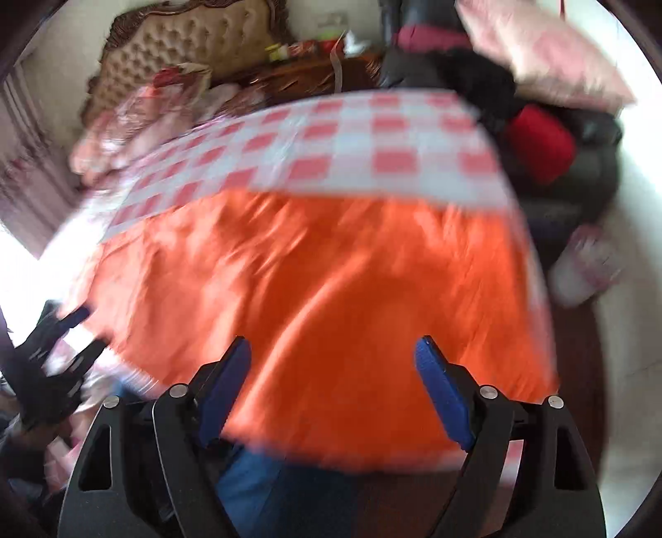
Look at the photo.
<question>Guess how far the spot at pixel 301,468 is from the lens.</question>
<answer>approx. 19.5 cm</answer>
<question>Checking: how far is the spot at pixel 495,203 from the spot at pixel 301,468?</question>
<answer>approx. 33.9 cm</answer>
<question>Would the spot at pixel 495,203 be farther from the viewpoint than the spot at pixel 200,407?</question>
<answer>yes</answer>
